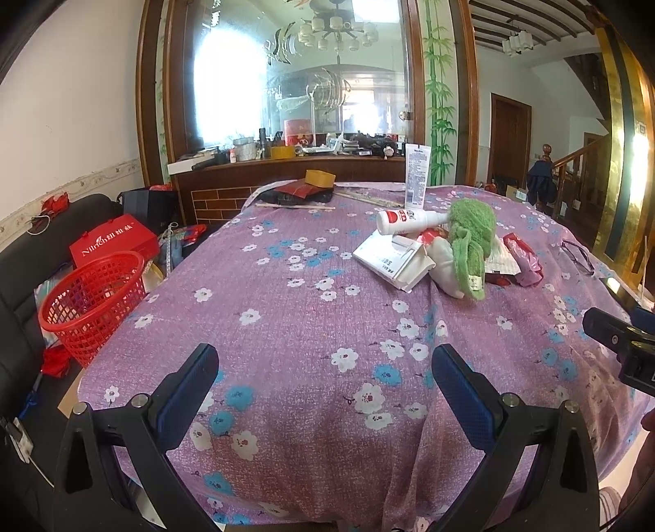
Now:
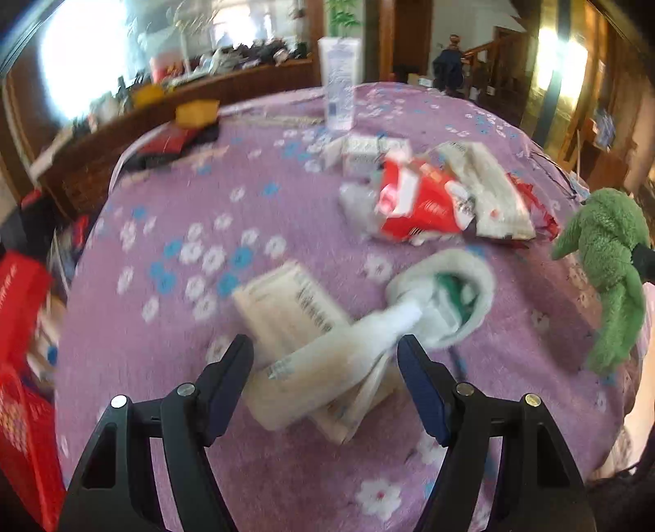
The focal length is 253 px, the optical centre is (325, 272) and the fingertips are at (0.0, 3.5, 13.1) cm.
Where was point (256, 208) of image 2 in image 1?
[342, 238]
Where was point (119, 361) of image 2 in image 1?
[231, 274]
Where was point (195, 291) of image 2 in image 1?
[294, 260]
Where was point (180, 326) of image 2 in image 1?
[279, 270]
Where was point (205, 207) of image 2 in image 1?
[312, 231]
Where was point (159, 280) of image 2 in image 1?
[273, 252]
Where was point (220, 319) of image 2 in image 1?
[303, 272]
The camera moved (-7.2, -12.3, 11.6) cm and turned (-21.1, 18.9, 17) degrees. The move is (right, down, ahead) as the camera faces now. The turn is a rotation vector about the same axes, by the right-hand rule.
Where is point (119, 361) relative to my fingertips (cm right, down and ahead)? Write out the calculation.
Match in image 1: (231, 274)
Lens distortion: too large to triangulate
Depth ~ 14.0 cm
Right of the camera ~ -16.3 cm
Down from the camera ~ 7.0 cm
From the fingertips = (right, down, depth) - fingertips = (-16.3, 7.0, 14.0) - (0.0, 3.5, 13.1) = (-16.3, 3.5, 0.9) cm
Between the fingers? no
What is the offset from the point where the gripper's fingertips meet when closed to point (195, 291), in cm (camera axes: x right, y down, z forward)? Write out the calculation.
Match in image 1: (294, 260)
Lens distortion: large, but it mostly cancels out here
With the camera's turn undone = (294, 260) rotated by (21.1, -18.9, -17) degrees = (177, 180)
Disparity in y = 180 - 291 = -111 px
Pixels from centre = 180 - 272 = -92 px
Depth = (focal length * move down - pixels from centre * move ahead) / disparity = (253 * (-12.3) - (-92) * 11.6) / (-111) = (-3111.9 - (-1067.2)) / (-111) = -2044.7 / (-111) = 18.4 cm
Right of the camera ~ -10.5 cm
Down from the camera ~ 1.5 cm
From the fingertips = (right, down, depth) - fingertips = (-10.5, 1.5, 18.4) - (0.0, 3.5, 13.1) = (-10.5, -2.0, 5.3) cm
Between the fingers? no
